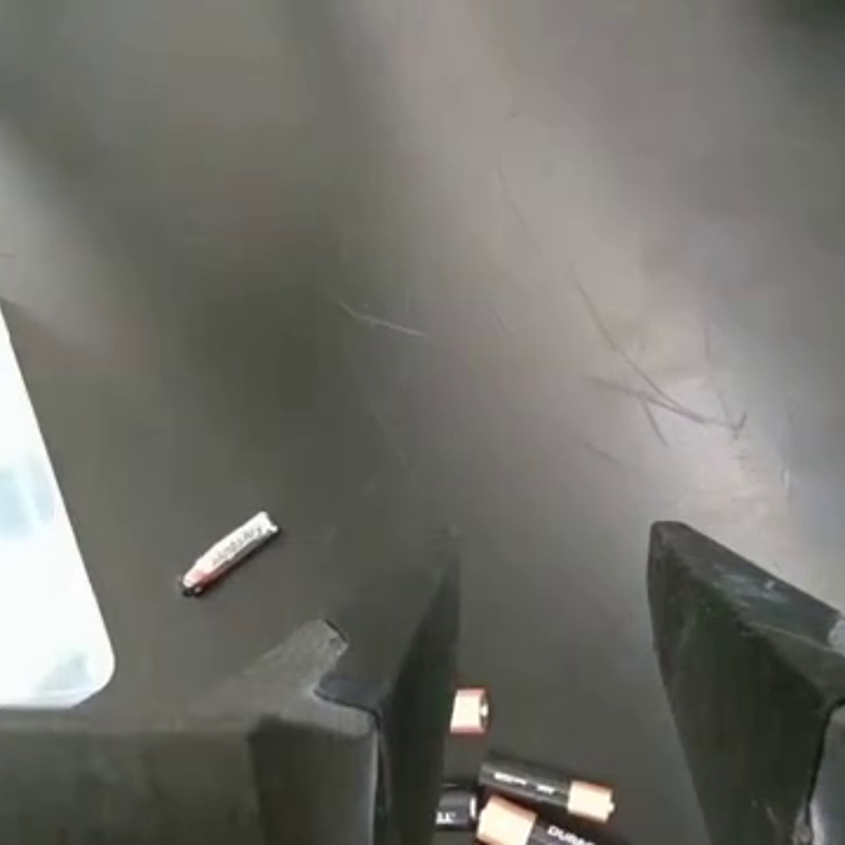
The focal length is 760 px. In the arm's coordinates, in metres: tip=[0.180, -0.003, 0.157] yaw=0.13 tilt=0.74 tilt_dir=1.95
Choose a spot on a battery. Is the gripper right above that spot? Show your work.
Battery: pixel (531, 785)
Where the gripper would land: (608, 645)
Error right in the picture ≈ -0.027 m
Error up in the picture ≈ -0.044 m
Picture right, in the arm's axes = (cos(yaw), sin(yaw)) = (cos(0.13), sin(0.13)) = (0.992, 0.130)
Picture up, in the arm's axes = (-sin(yaw), cos(yaw)) = (-0.130, 0.992)
Move = error right × picture right + error up × picture up = -0.027 × (0.992, 0.130) + (-0.044) × (-0.130, 0.992) = (-0.021, -0.047) m
Target = tip + move = (0.180, -0.003) + (-0.021, -0.047) = (0.159, -0.050) m
Length of the move = √((-0.021)² + (-0.047)²) = 0.051 m
Lined up (within 0.02 m)? 0.051 ≥ 0.02, so no
